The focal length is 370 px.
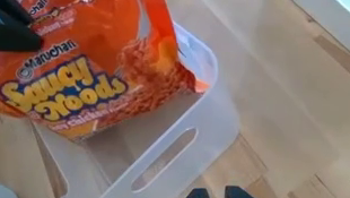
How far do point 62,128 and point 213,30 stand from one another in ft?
0.531

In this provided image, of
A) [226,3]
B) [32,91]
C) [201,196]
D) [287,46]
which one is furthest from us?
[226,3]

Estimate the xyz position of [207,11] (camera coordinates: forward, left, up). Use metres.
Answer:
(0.362, -0.031, 0.083)

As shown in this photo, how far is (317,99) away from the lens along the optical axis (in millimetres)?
272

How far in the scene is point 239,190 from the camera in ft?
0.321

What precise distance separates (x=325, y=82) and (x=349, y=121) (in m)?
0.037

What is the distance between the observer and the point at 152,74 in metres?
0.272

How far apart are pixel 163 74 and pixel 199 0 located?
130 millimetres

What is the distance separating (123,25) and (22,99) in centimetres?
9.5

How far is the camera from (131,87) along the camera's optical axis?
277 millimetres

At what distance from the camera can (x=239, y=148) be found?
11.05 inches

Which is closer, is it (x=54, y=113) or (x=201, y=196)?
(x=201, y=196)

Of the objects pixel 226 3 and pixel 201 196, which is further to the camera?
pixel 226 3

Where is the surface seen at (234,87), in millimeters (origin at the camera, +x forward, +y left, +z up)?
(309, -50, 9)

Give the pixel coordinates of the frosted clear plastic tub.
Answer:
[152, 155]

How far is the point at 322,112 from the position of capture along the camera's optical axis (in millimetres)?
266

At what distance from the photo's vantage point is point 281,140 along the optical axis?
0.883 feet

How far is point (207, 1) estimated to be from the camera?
36.8 centimetres
